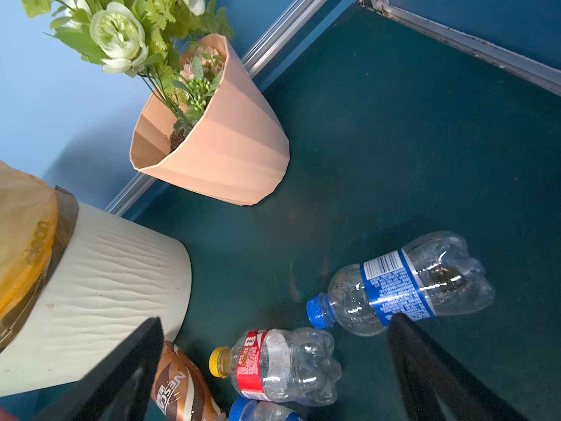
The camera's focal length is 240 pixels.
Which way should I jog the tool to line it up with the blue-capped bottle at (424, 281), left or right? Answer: The answer is right.
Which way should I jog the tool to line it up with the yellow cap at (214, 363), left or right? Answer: The answer is left.
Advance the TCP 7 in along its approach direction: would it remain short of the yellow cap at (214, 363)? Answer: No
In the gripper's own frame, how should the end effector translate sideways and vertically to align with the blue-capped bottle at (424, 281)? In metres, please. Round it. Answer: It's 0.13 m to the right and 0.06 m down.
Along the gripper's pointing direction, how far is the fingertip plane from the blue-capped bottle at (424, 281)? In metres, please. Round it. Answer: About 0.08 m, forward only.
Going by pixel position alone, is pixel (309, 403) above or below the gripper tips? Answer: In the photo, pixel (309, 403) is below the gripper tips.
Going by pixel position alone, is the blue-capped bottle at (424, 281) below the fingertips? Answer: No.
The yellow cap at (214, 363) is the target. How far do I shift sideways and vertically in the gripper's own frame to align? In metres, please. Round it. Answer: The alignment correction needed for the yellow cap at (214, 363) in the gripper's own frame is 0.06 m to the left and 0.22 m down.
